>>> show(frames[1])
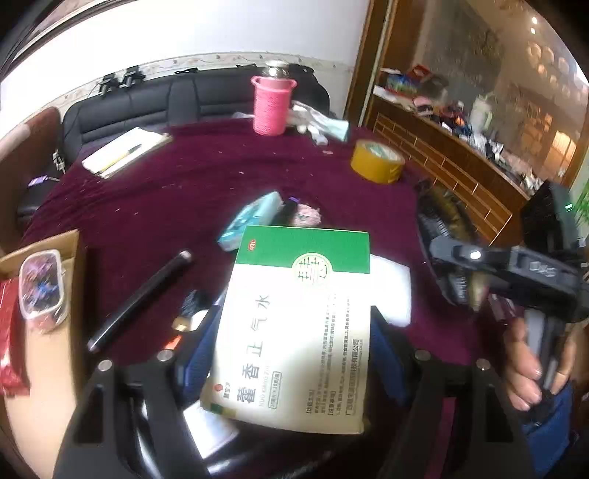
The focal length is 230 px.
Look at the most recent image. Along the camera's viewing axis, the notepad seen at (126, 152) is 37 centimeters out.
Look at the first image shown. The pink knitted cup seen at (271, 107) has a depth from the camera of 44 centimeters.
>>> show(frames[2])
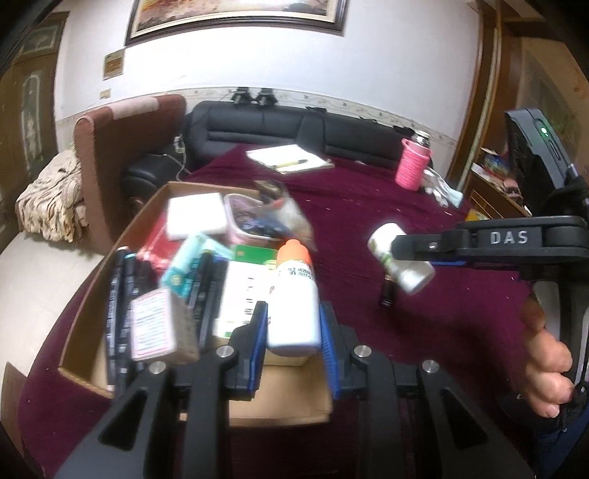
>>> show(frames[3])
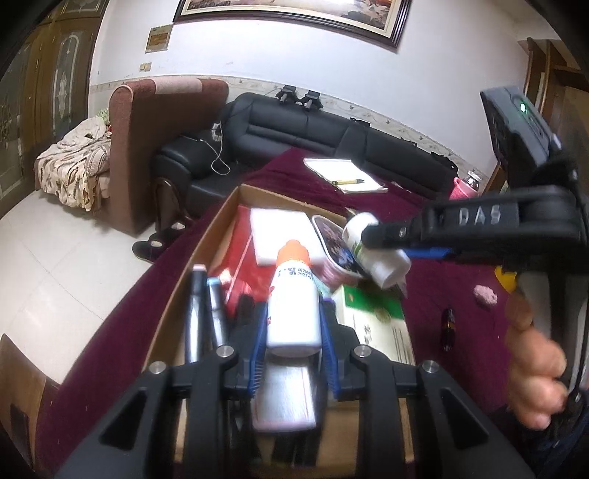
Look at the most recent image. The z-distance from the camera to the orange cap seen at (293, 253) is 13 centimeters.
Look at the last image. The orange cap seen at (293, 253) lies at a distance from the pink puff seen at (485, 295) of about 41 centimeters.
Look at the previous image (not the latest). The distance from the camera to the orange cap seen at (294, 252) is 13 centimeters.
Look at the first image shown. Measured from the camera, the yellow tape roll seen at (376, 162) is 39 centimeters away.
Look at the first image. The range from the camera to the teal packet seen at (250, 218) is 23 centimeters.
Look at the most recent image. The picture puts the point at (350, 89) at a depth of 134 centimeters.
